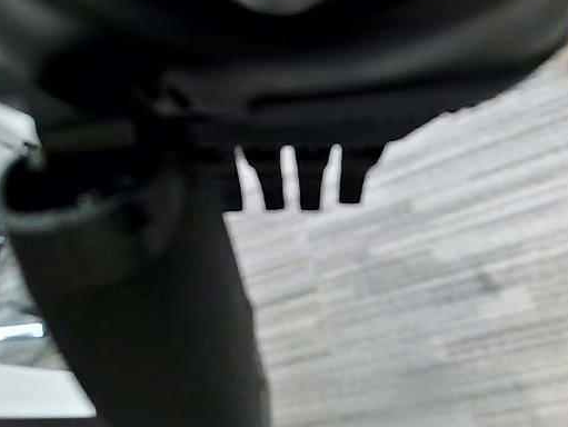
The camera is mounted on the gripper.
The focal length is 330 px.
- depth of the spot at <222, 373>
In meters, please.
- 0.087 meters from the camera.
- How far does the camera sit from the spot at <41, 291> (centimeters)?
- Its depth is about 6.7 centimeters.
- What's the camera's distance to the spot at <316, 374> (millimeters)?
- Depth: 566 millimeters.
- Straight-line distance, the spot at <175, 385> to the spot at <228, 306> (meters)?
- Roughly 0.022 meters in a straight line.
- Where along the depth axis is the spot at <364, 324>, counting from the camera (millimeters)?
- That's 561 millimeters.
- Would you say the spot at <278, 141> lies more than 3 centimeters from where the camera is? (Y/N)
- Y
